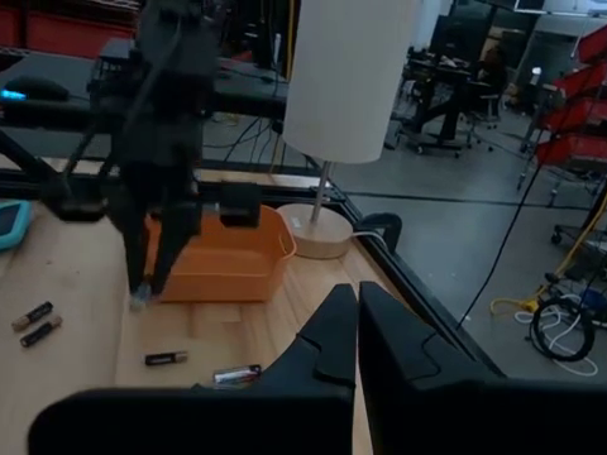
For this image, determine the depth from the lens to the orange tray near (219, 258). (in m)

0.606 metres.

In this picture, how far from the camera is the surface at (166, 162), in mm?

346 millimetres.

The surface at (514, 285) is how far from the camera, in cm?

244.5 centimetres.

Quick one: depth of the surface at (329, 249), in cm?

66.3 centimetres.

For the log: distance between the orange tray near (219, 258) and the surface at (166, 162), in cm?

27.9 centimetres.

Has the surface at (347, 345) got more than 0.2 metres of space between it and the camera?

Nope.

